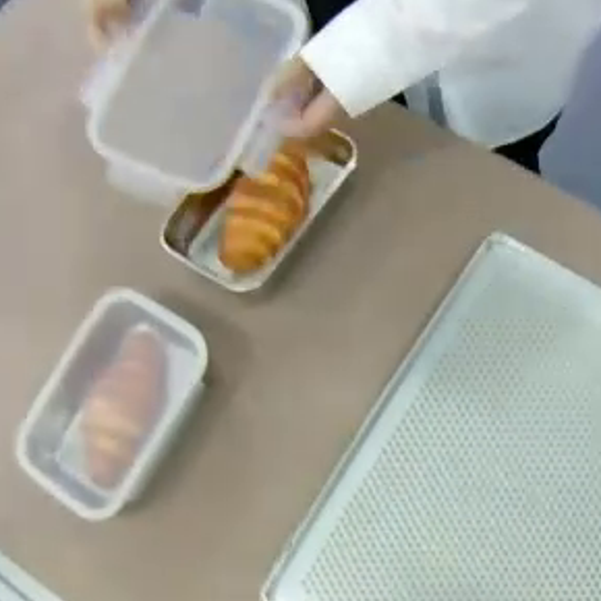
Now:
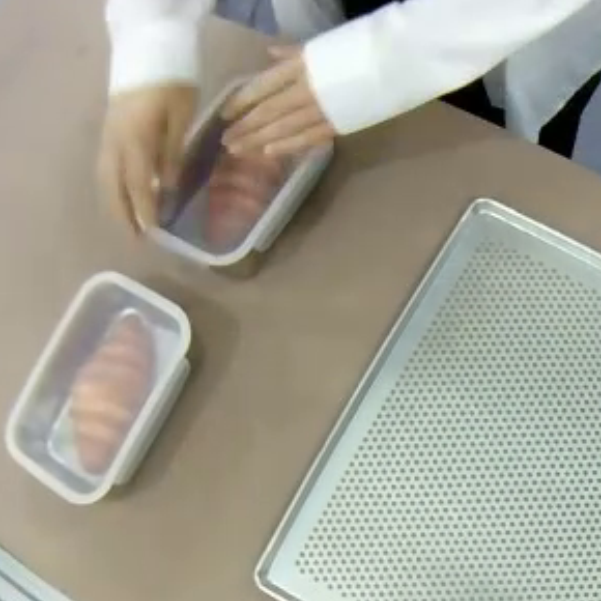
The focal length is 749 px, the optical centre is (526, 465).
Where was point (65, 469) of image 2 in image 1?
[76, 483]
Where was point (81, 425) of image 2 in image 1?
[93, 440]
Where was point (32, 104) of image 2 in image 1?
[48, 110]
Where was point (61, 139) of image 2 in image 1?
[77, 148]
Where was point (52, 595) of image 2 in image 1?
out of view
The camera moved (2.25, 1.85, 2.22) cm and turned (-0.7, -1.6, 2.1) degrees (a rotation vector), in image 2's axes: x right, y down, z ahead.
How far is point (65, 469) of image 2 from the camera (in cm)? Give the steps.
Match in image 1: (76, 483)
Lens distortion: too large to triangulate
Estimated depth ≈ 59.4 cm
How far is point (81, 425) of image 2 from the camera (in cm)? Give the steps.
Match in image 1: (93, 440)
Lens distortion: too large to triangulate
Estimated depth ≈ 59.6 cm
